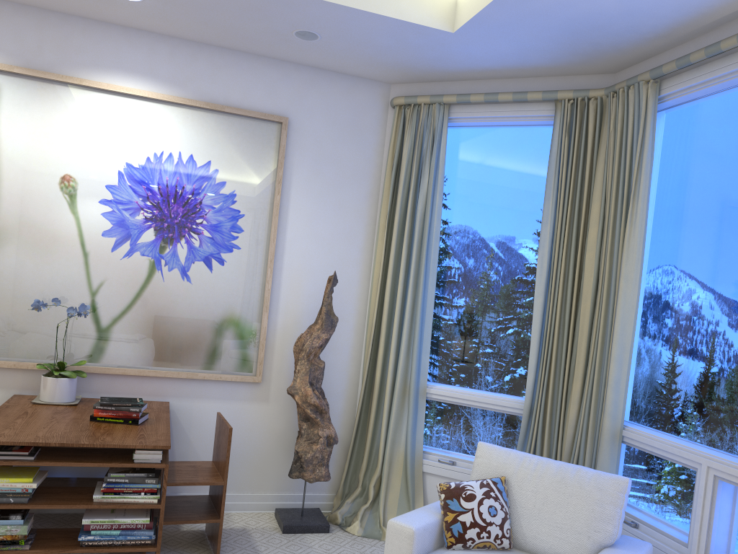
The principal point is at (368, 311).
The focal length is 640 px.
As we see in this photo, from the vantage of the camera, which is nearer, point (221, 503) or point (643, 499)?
point (643, 499)

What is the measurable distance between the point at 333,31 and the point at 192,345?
5.72ft

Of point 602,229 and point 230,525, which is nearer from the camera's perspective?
point 602,229

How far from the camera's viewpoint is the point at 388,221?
360 centimetres

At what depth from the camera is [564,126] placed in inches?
126

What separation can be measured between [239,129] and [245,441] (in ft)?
5.60

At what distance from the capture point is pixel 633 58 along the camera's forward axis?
2952 mm

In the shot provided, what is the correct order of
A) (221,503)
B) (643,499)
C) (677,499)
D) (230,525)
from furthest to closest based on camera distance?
(230,525)
(221,503)
(643,499)
(677,499)

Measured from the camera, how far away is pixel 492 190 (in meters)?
3.49

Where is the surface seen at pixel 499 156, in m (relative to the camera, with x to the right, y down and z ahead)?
(0.71, -0.84, 3.48)

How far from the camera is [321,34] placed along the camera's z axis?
3.07 metres

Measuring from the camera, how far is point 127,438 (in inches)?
102

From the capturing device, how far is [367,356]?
3.63 m

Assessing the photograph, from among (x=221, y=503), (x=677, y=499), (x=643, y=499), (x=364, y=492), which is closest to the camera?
(x=677, y=499)

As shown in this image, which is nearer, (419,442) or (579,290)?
(579,290)

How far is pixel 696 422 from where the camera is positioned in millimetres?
2589

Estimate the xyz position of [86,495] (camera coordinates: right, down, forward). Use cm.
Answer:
(-113, 74, 256)

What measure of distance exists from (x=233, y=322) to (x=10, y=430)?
1.24 m

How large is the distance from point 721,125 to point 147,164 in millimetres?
2678

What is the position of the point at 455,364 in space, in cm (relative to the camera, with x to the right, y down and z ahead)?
(48, 30, 356)

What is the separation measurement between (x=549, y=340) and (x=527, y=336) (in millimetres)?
176

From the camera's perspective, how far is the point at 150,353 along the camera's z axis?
3361 mm

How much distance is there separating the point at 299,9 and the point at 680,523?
2684 millimetres
